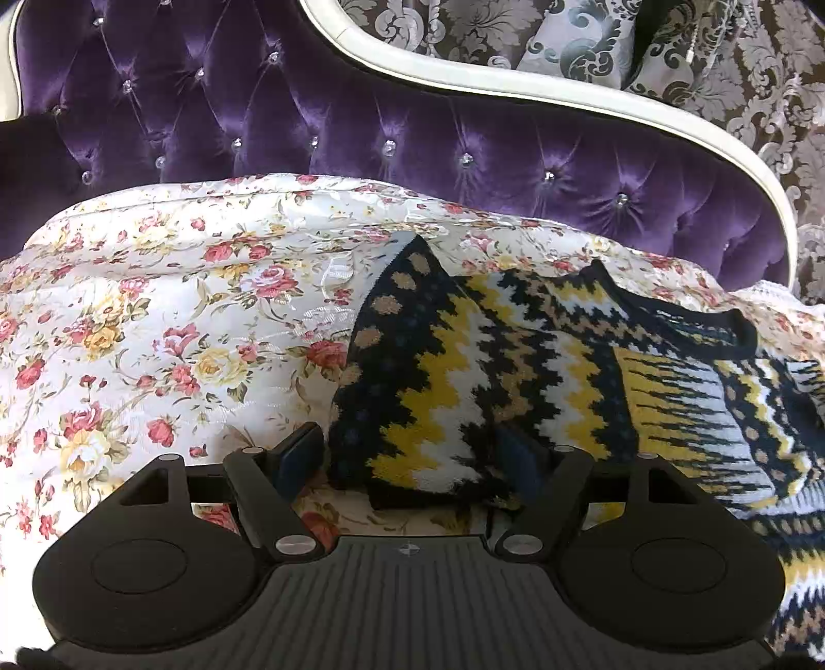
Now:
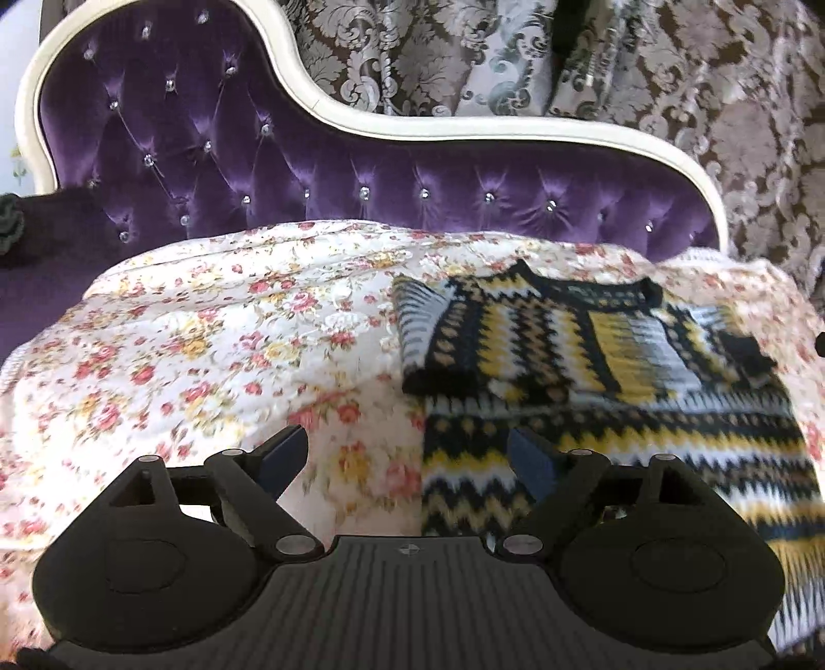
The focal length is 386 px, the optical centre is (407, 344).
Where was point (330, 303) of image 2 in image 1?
[316, 289]
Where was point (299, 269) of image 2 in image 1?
[283, 232]
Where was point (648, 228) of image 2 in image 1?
[725, 247]
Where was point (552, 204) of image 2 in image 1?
[623, 198]
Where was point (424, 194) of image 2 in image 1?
[466, 159]
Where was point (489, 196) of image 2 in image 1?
[548, 175]
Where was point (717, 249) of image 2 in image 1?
[786, 285]
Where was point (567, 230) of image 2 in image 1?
[639, 233]
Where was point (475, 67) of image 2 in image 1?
[549, 16]
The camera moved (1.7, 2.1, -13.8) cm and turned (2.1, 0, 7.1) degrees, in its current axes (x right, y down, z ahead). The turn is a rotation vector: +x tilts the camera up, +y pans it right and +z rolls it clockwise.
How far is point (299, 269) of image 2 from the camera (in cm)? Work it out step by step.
In image 1: (283, 232)
Lens distortion: too large to triangulate
Depth by eye ≈ 42.3 cm
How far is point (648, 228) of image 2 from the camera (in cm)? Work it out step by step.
In image 1: (725, 247)
Lens distortion: too large to triangulate
Depth by eye ≈ 51.5 cm
